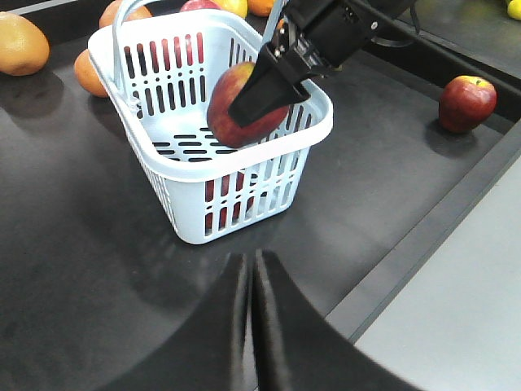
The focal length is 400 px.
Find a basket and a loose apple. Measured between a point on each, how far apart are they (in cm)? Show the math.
Basket: pixel (269, 151), depth ≈ 36.9 cm
Loose apple: pixel (468, 102), depth ≈ 56.0 cm
Offset across the image ≈ 29.8 cm
Depth offset = 56.0 - 36.9 = 19.1 cm
Total distance = √(offset across the image² + depth offset²) = √(29.8² + 19.1²) = 35.4 cm
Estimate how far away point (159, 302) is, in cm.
40.9
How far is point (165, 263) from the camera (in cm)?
44.1
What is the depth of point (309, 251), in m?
0.461
